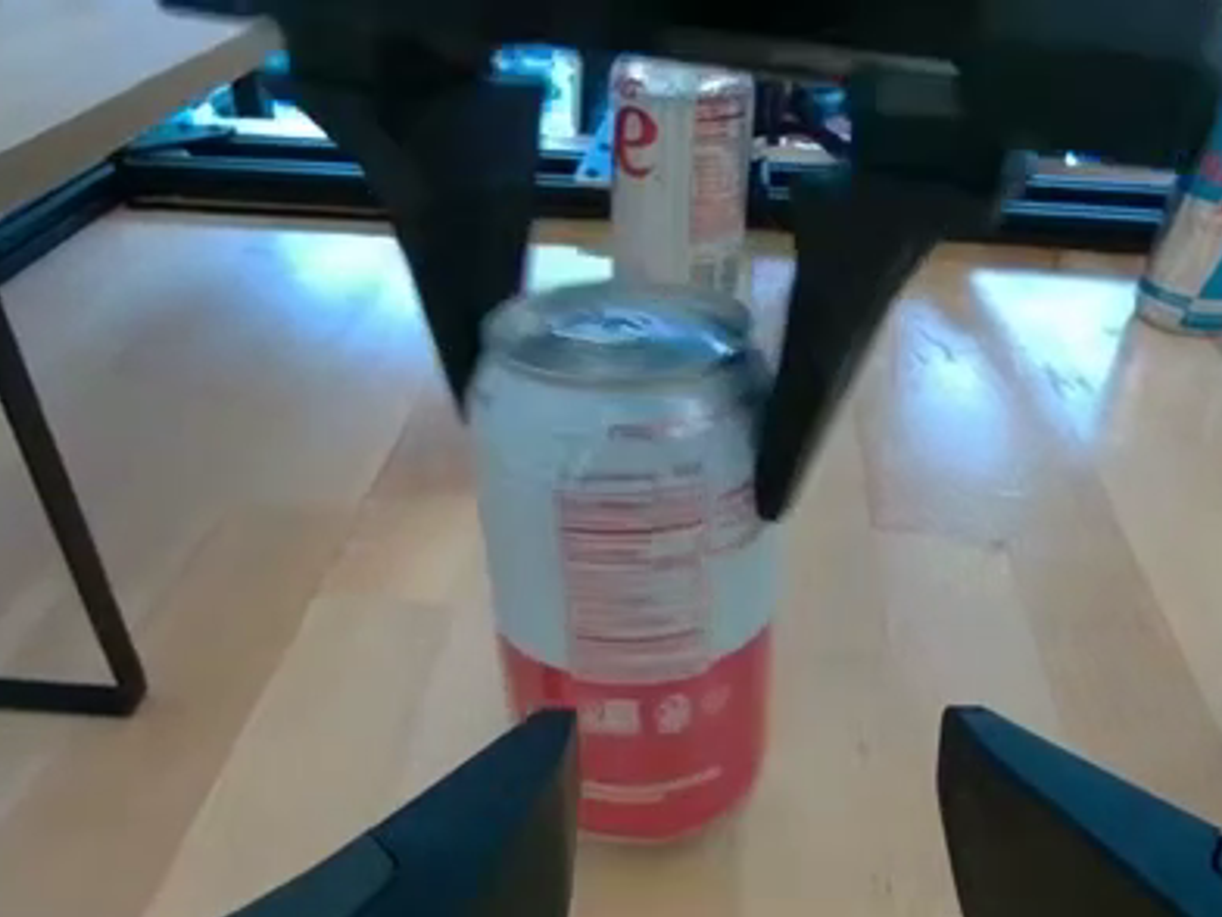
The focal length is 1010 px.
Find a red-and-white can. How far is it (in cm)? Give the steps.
Pixel: (684, 107)
Endpoints: (615, 175), (745, 179)
Size in pixels = √((745 − 615)² + (179 − 175)²) = 130 px
True size ≈ 6.1 cm
Depth = focal length × true size / size in pixels = 1010 × 6.1 / 130 = 47.4 cm
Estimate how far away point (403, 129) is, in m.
0.18
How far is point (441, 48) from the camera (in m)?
0.18
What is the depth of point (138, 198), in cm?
60.3
